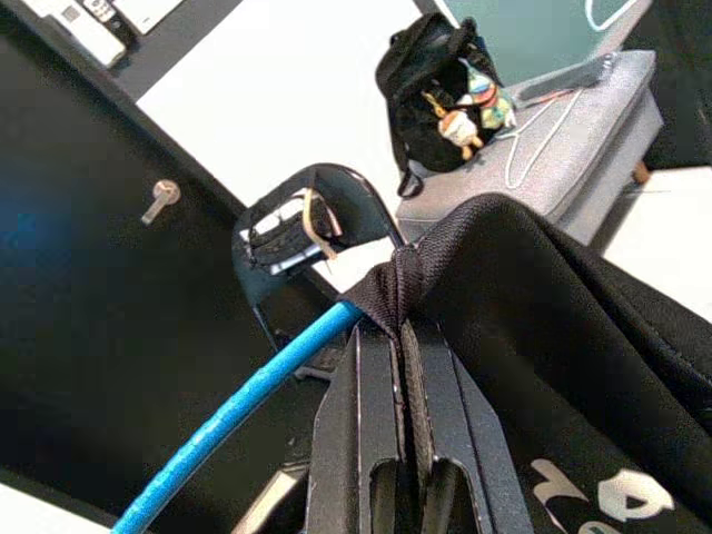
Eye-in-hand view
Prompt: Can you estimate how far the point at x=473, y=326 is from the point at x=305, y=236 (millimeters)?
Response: 710 mm

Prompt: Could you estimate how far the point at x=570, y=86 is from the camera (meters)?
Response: 1.025 m

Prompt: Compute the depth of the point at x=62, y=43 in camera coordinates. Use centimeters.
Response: 92.4 cm

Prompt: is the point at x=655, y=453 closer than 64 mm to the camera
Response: No

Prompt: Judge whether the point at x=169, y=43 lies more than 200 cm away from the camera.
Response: No

